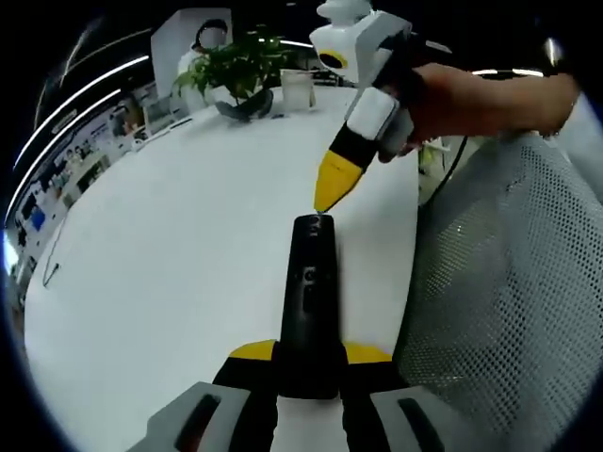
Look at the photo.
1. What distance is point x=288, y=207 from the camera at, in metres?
Roughly 0.222 m
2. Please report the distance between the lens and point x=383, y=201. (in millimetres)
Roughly 223 mm
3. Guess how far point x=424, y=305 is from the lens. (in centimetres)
Roughly 13.9 cm
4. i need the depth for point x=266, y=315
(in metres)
Roughly 0.142 m
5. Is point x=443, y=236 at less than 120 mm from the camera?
No
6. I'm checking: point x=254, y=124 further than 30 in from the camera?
No
